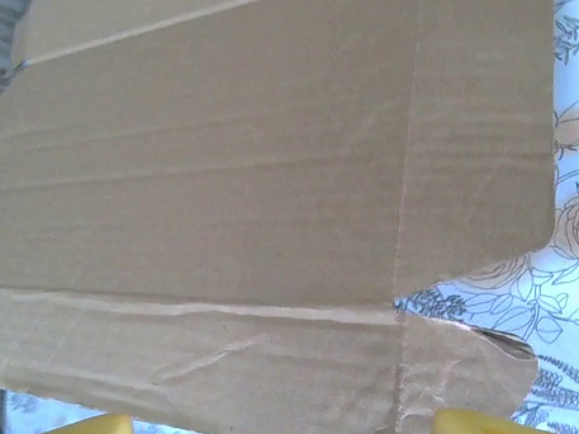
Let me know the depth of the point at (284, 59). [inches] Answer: 8.9 in
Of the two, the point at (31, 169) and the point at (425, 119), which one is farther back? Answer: the point at (31, 169)
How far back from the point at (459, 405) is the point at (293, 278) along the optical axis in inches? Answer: 1.2 in
